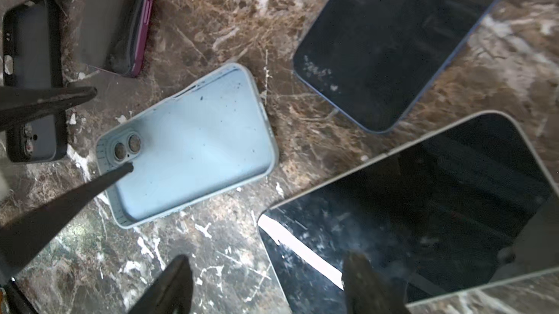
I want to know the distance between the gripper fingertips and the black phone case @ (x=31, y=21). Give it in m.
0.327m

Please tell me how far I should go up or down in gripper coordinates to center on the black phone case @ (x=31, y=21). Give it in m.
up 0.056m

